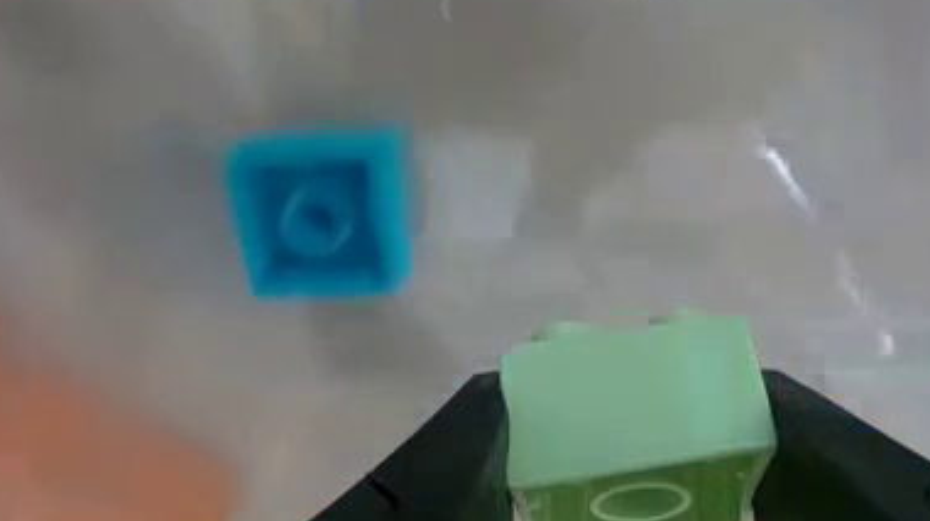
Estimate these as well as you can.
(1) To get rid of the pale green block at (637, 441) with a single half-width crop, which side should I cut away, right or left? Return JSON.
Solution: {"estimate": "right"}
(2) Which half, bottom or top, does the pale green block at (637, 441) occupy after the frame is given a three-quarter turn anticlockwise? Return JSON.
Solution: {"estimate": "bottom"}
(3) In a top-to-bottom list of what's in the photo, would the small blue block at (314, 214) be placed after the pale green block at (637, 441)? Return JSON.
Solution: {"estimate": "no"}
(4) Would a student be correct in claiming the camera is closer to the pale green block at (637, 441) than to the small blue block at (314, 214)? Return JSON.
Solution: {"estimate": "yes"}
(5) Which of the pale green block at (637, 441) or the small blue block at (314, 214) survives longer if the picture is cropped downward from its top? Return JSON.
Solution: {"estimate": "the pale green block"}
